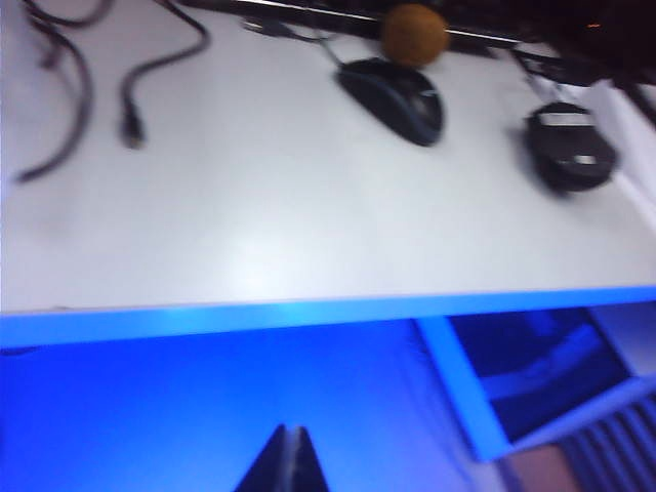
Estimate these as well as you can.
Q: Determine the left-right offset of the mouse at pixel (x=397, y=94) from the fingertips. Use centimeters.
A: 5.5 centimeters to the right.
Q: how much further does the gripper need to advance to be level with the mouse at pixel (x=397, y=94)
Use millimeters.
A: 326 millimeters.
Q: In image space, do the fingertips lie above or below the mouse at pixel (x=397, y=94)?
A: Below.
